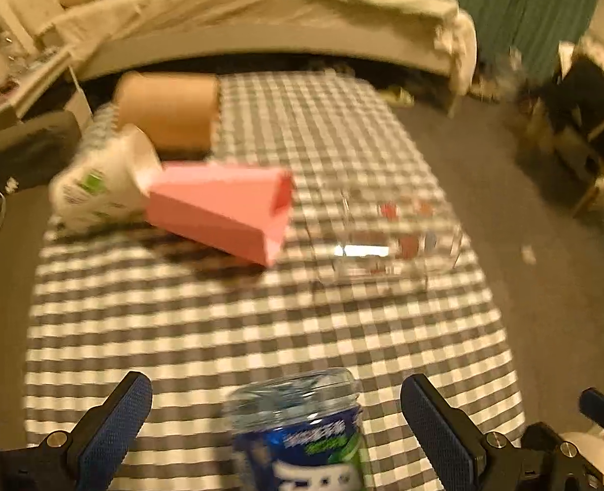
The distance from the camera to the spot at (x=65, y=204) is 7 inches.
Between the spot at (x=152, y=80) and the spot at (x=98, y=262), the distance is 7 inches.
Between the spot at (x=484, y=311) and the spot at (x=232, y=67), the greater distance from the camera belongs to the spot at (x=232, y=67).
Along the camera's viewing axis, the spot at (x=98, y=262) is 8 inches out.
